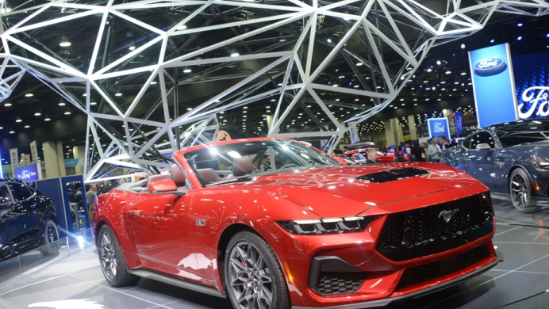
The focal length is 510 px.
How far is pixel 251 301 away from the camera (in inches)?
140

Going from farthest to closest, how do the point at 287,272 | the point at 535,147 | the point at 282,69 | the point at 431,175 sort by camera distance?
1. the point at 282,69
2. the point at 535,147
3. the point at 431,175
4. the point at 287,272

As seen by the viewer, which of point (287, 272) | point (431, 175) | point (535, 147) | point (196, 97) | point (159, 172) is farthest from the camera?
point (196, 97)

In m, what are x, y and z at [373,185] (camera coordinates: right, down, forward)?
(0.66, 0.20, 3.46)

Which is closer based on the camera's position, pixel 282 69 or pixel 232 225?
pixel 232 225

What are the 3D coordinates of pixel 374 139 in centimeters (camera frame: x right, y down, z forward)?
(1327, -196, 6848)

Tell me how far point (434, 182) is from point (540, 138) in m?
5.71

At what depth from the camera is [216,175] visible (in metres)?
4.69

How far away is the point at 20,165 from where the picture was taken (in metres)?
23.6

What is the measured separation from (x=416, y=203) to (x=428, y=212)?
0.11 metres

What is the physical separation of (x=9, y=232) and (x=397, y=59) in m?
19.0

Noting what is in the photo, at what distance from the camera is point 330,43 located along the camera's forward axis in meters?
12.7

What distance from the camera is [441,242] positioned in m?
3.25

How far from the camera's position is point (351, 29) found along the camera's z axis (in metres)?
9.64

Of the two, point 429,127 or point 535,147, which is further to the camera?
point 429,127

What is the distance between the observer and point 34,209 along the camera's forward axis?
9.40 meters

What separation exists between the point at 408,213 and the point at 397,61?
63.5ft

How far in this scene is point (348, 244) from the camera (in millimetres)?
3026

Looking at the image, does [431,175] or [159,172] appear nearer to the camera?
[431,175]

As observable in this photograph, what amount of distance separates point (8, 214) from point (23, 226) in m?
0.48

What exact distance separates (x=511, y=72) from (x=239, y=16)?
28.4 ft

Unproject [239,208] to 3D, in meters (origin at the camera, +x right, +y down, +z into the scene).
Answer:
(-0.25, 0.38, 3.56)

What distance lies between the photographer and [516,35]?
18.8 metres
